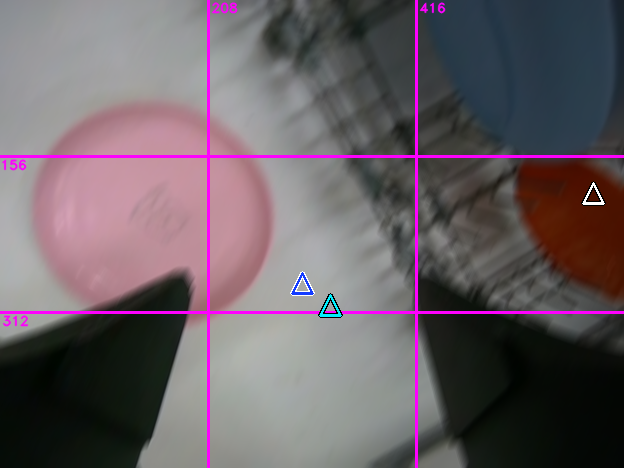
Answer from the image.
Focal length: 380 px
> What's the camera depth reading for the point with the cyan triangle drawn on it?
The depth is 41cm.
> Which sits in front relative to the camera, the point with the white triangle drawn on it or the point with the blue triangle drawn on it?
The point with the white triangle drawn on it is in front.
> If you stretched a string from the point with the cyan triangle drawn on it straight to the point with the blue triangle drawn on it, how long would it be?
4cm or so.
